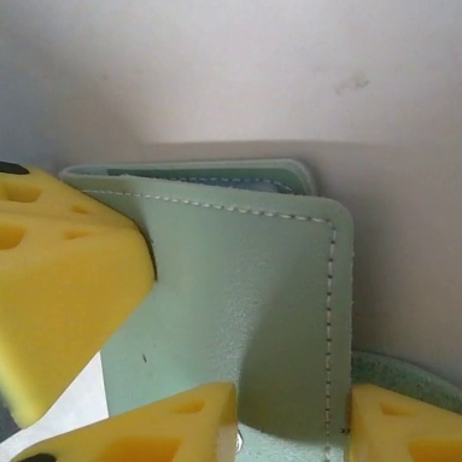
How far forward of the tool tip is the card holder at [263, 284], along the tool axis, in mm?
7 mm.
